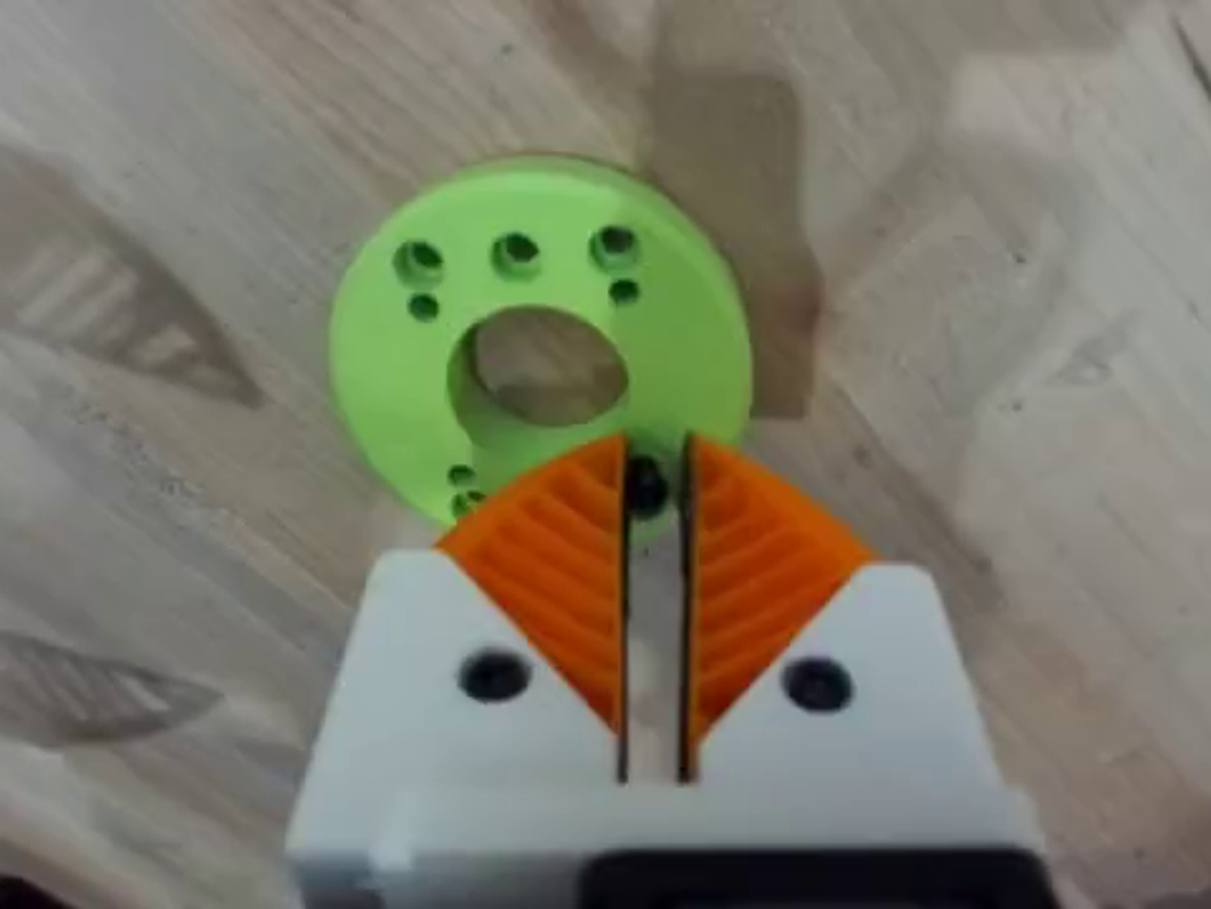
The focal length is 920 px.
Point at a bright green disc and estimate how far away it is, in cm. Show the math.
Position in the image: (541, 231)
Edge pixels: (332, 367), (737, 294)
Apparent size = √((737 − 332)² + (367 − 294)²) = 412 px
True size ≈ 8.5 cm
Depth = focal length × true size / apparent size = 920 × 8.5 / 412 = 19.0 cm
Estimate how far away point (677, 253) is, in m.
0.191
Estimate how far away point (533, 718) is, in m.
0.131
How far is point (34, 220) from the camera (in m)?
0.198
